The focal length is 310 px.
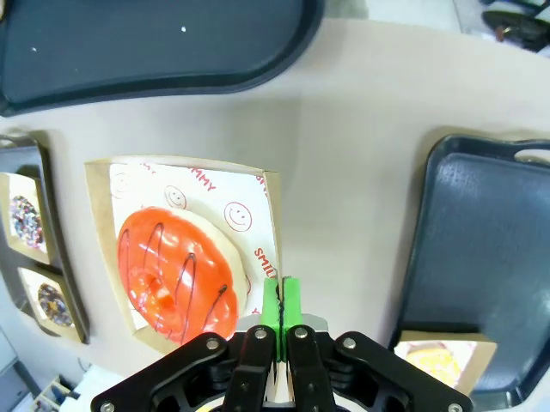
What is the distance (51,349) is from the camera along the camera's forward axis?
7.386 feet

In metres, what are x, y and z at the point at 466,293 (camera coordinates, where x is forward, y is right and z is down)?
(0.306, 0.215, 0.092)

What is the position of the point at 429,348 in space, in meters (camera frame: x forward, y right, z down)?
(0.308, 0.173, 0.156)

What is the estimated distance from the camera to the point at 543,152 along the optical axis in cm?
23.7

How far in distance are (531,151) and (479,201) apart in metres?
0.08

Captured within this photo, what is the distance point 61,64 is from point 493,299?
0.63 m

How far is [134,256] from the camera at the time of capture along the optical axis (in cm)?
16.0

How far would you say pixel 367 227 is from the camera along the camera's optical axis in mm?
308

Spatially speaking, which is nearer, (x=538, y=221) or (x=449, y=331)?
(x=538, y=221)

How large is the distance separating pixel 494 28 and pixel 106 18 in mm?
427

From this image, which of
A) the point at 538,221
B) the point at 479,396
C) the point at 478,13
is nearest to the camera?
the point at 478,13

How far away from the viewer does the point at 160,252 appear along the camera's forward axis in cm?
15.1

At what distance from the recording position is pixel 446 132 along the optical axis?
259 millimetres

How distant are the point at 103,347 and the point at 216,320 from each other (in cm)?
50.6

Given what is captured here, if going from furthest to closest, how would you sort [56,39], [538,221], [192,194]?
[56,39] > [538,221] > [192,194]

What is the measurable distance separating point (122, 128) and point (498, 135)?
16.19 inches

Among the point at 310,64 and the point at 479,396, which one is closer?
the point at 310,64

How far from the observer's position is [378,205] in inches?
11.72

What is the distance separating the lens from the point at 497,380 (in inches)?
13.45

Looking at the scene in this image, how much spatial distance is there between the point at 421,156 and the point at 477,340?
0.767ft

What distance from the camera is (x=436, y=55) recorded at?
0.24 m

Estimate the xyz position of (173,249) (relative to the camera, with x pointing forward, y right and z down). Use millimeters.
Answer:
(148, -53, 18)

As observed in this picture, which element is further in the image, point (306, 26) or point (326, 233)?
point (326, 233)
